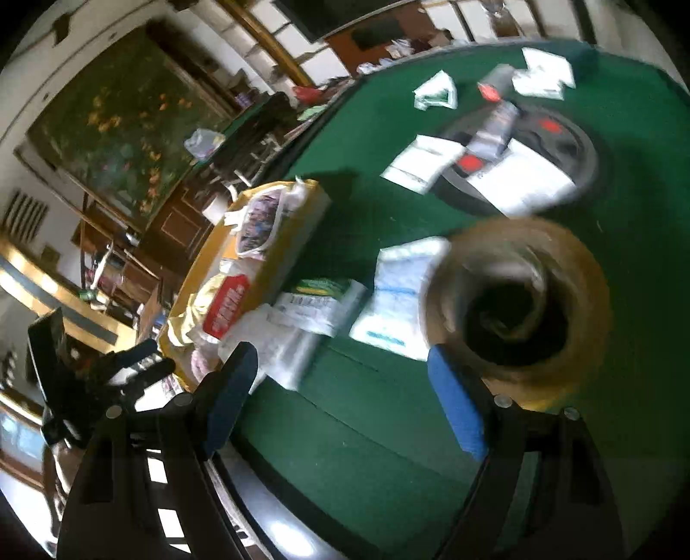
Q1. For my depth test, please say which of the surface at (266, 443) and the surface at (134, 194) is the farther object.
A1. surface at (134, 194)

Q2. Distance from the surface at (545, 299) to the surface at (457, 322), in millimeters? Digits only.
A2. 58

Q3. Could you estimate how far the surface at (457, 322) is from the camera, in millimeters? Digits only.
A3. 126

